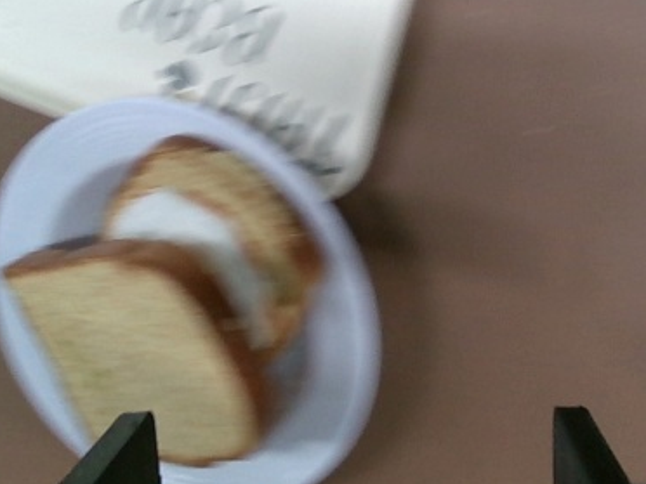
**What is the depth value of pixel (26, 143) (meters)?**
0.398 meters

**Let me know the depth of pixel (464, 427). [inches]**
13.4 inches

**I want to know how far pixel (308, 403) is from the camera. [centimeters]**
33.9 centimeters

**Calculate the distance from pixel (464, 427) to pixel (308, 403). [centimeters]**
7.9 centimeters

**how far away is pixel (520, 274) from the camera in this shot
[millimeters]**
307 millimeters

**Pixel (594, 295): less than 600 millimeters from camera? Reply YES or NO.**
YES

